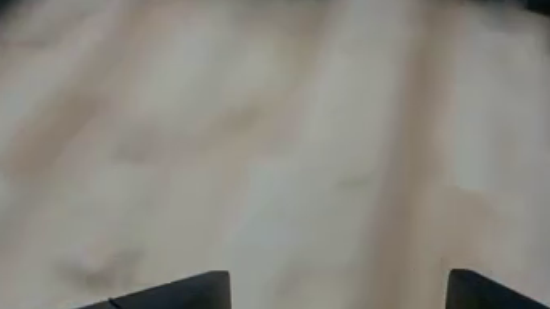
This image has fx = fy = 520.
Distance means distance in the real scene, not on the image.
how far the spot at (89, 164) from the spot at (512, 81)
39.3 cm
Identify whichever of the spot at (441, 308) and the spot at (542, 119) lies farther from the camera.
The spot at (542, 119)
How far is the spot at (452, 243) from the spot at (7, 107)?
33.1 cm
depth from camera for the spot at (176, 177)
36.2 cm
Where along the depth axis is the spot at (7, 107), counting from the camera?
37.8 cm
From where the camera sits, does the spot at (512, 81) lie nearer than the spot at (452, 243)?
No
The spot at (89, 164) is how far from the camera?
35.7 cm
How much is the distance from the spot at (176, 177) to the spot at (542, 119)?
33.7 cm
